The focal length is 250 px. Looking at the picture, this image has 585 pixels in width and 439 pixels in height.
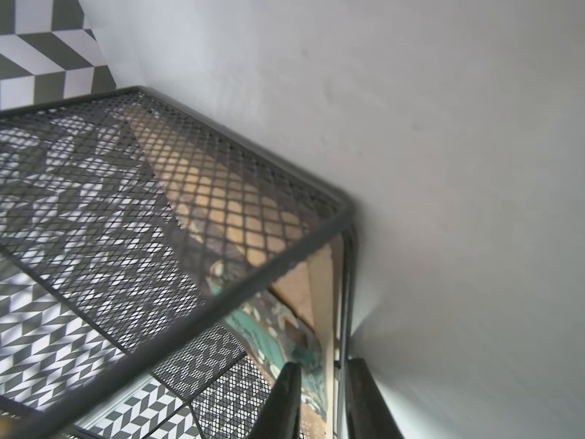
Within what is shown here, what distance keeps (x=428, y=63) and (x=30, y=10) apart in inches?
10.43

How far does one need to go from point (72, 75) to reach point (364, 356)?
28.2 cm

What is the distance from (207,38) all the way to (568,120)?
0.079 metres

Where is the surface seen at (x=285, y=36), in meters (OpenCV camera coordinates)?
(-0.001, -0.034, 0.050)

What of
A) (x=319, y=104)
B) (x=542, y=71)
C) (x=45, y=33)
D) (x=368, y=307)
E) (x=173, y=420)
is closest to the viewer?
(x=542, y=71)

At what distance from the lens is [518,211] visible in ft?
0.121

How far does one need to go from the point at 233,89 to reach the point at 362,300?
2.99 inches

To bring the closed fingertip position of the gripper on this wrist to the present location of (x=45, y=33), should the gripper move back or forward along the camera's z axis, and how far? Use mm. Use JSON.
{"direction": "forward", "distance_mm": 95}

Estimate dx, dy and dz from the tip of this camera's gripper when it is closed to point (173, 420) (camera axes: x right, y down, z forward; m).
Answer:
(-0.309, 0.426, 0.532)

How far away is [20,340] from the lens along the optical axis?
38.6 cm

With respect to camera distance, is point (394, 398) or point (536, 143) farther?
point (394, 398)

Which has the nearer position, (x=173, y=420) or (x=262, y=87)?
(x=262, y=87)

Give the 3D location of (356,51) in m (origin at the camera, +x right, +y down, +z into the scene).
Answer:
(0.011, -0.026, 0.042)

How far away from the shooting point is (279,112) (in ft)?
0.210

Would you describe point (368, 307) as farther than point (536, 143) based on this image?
Yes

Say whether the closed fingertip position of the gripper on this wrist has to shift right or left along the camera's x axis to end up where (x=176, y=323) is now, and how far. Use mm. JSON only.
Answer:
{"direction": "left", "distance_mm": 30}

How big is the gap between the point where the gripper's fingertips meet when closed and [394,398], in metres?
0.044

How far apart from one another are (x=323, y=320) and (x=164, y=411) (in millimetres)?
773

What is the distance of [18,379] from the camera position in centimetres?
39.6

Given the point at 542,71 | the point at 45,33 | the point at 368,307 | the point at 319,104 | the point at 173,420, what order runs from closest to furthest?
the point at 542,71, the point at 319,104, the point at 368,307, the point at 45,33, the point at 173,420

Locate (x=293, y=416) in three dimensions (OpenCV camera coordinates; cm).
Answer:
(0.1, 6.0, 7.9)

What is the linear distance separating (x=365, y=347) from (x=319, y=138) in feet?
0.269

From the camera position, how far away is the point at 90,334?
46.1 centimetres

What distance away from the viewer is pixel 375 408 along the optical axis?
2.47 inches

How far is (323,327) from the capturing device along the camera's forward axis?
0.085m

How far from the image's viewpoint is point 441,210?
45 mm

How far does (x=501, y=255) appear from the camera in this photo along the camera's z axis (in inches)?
1.66
